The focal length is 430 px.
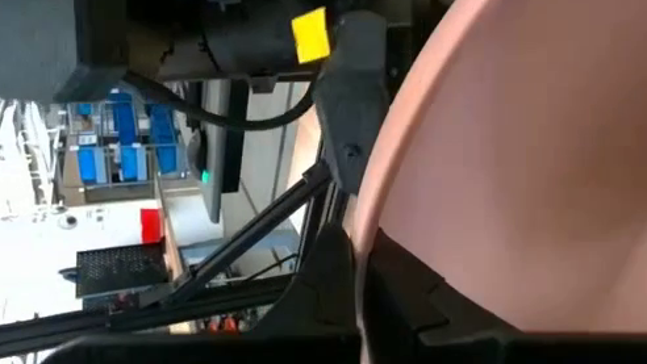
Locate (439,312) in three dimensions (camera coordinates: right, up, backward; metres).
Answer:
(0.018, -0.020, -0.064)

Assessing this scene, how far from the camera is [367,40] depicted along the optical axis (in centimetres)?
11.9

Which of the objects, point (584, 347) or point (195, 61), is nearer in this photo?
point (584, 347)

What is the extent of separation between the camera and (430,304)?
6.7cm

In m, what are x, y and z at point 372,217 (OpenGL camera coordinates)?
(0.010, -0.007, -0.088)

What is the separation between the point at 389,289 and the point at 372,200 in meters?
0.020

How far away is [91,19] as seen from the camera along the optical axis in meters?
0.118

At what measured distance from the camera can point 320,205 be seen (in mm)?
605

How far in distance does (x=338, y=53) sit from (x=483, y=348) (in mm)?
94

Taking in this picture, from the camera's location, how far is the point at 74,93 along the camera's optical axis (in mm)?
128

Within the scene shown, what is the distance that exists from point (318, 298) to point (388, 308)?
14 millimetres

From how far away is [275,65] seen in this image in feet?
0.631

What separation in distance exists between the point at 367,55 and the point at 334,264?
0.064 m

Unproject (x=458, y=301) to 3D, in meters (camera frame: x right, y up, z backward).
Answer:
(0.021, -0.019, -0.068)

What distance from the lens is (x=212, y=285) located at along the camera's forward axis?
1.895 feet

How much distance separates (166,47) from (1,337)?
48.7cm

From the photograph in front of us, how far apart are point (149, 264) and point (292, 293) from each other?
7.141 feet

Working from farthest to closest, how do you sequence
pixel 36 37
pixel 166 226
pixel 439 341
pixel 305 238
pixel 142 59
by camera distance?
pixel 166 226 → pixel 305 238 → pixel 142 59 → pixel 36 37 → pixel 439 341

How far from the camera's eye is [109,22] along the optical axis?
0.407 feet

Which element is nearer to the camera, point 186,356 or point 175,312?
point 186,356

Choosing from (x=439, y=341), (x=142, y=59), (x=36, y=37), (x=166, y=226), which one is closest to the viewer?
(x=439, y=341)

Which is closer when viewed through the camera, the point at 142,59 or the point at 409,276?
the point at 409,276

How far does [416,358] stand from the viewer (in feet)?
0.206
